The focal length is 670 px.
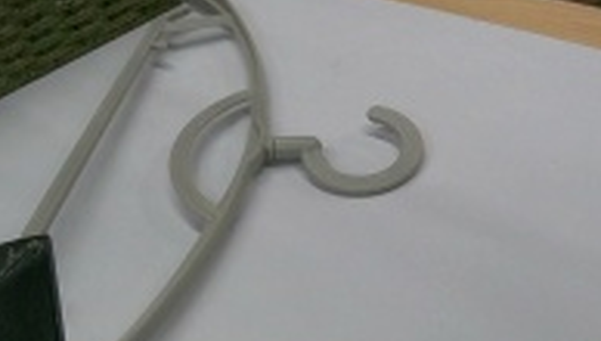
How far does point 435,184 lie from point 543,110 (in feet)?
0.291

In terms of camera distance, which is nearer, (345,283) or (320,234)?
(345,283)

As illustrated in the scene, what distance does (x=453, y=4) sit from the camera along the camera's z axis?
0.519 metres

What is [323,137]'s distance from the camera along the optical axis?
0.381 metres

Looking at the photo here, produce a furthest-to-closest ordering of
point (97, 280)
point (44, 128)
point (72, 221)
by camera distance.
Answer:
point (44, 128)
point (72, 221)
point (97, 280)

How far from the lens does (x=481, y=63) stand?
42.4cm

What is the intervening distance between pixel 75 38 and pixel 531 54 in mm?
314

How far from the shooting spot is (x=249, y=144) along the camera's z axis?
1.225ft

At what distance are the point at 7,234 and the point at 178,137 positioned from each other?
0.343 feet

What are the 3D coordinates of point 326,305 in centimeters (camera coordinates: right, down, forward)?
(1.2, 5.8, 28.5)

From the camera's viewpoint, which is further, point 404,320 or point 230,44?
point 230,44

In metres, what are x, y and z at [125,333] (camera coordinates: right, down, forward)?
(-0.071, 0.067, 0.273)

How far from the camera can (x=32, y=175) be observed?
0.390 metres

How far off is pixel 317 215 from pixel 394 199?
0.039 meters

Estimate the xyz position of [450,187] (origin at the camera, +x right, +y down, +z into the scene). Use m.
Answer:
(0.076, 0.009, 0.334)

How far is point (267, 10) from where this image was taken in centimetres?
52.1

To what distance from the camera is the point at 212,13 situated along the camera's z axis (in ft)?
1.681

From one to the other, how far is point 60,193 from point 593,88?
11.87 inches

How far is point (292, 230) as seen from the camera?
0.324m

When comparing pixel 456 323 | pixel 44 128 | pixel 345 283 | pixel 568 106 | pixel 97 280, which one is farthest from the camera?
pixel 44 128

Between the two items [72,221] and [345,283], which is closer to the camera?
[345,283]

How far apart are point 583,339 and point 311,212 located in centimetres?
13.9

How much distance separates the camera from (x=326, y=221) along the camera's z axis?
326 millimetres
